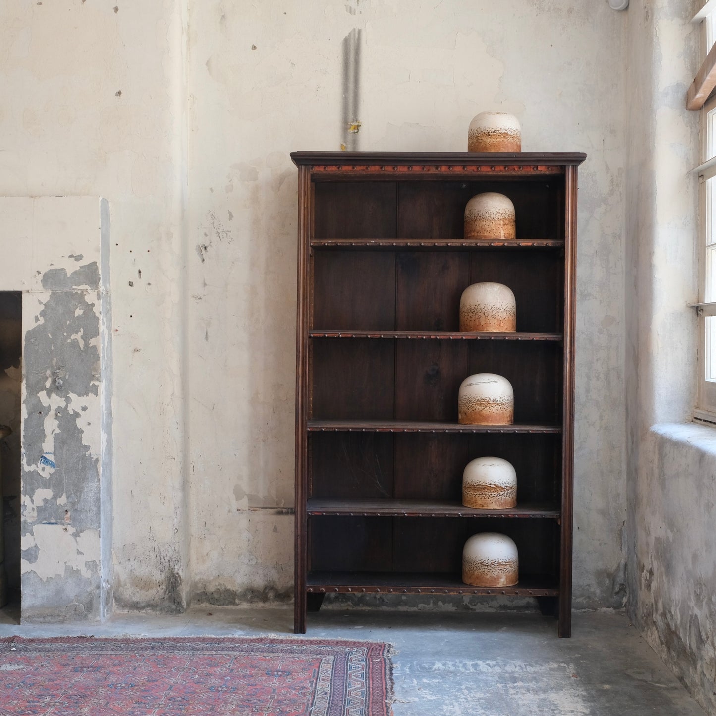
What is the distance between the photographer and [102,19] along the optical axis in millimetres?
3471

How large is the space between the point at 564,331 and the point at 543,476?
773 millimetres

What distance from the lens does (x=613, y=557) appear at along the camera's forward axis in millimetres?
3586

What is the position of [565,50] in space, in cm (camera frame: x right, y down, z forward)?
(101, -149, 357)

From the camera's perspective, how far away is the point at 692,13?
3.18 metres

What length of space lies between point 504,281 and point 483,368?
432 mm

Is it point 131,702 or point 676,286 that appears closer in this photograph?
point 131,702

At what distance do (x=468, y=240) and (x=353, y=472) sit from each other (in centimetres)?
124

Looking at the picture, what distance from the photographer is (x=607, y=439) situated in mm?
3596

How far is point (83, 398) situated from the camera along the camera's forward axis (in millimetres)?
3414

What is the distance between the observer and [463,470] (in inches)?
141

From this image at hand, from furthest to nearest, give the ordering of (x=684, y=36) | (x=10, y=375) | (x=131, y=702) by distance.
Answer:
(x=10, y=375) > (x=684, y=36) > (x=131, y=702)

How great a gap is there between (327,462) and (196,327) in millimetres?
929

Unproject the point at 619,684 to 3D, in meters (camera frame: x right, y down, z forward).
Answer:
(0.99, 1.24, 2.80)

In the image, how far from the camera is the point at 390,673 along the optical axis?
2.87 metres

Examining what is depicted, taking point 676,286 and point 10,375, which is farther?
point 10,375

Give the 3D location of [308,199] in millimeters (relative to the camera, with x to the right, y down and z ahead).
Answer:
(-220, -702, 3275)

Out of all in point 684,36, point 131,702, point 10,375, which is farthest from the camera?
point 10,375

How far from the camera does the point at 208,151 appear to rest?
12.0 ft

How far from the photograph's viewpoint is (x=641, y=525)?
333cm

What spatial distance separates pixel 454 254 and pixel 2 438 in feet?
8.03

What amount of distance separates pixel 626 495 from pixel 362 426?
136cm

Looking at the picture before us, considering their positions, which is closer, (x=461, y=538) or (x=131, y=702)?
(x=131, y=702)
